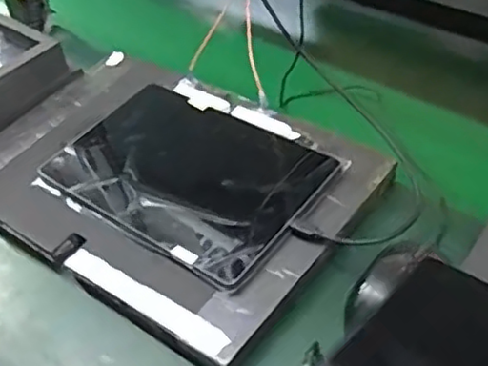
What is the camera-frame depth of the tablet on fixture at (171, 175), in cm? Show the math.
Edge pixels: (38, 173), (341, 169)
Real span across the view ≈ 29.4 cm
Apparent span = √((341 - 38)² + (173 - 169)²) = 303 px
Focal length ≈ 640 px
Distance = focal length × real span / apparent span = 640 × 29.4 / 303 = 62.1 cm
